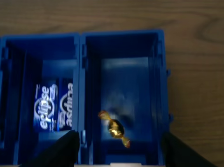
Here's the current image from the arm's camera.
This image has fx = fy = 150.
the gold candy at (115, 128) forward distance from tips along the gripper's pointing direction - 0.076 metres.
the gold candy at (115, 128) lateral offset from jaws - Left: 0.010 metres.
